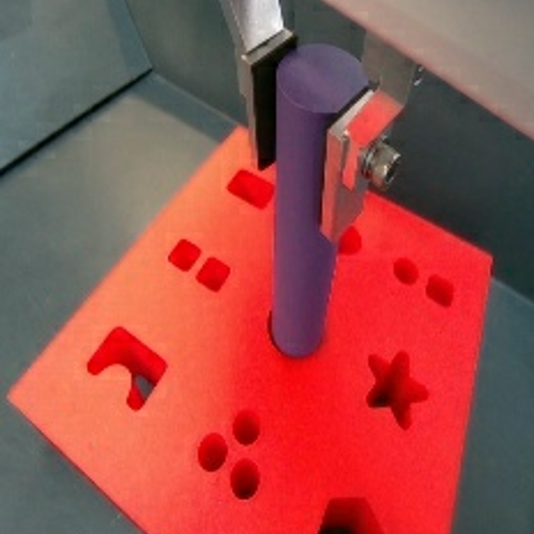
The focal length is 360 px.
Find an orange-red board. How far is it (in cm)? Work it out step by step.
Position in the image: (235, 440)
Endpoints: (100, 286), (458, 465)
Size in the image = √((458 − 100)² + (465 − 286)²) = 400 px
Physical size ≈ 23.0 cm
Depth = focal length × physical size / size in the image = 360 × 23.0 / 400 = 20.7 cm
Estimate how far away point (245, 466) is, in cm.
18.9
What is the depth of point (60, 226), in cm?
32.2
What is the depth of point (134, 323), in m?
0.223
